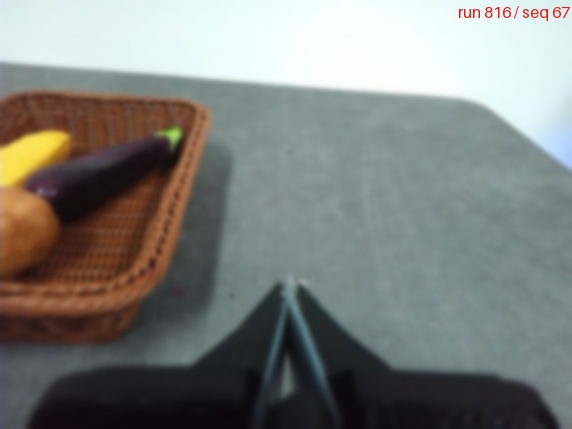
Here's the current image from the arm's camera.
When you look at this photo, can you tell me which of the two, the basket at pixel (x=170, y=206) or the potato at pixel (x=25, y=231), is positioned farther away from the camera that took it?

The basket

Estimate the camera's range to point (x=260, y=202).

About 388 millimeters

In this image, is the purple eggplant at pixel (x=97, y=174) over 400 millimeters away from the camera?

No

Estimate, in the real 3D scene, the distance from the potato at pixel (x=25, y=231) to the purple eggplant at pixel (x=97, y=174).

About 87 millimeters

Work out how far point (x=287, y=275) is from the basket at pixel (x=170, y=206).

About 100 millimeters

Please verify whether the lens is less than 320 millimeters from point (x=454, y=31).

No

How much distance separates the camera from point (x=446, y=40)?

About 681 millimeters

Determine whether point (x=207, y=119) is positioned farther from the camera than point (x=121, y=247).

Yes

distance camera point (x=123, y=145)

About 358 millimeters

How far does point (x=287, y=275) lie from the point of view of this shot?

About 307 millimeters

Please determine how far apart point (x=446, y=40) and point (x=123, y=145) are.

About 568 millimeters

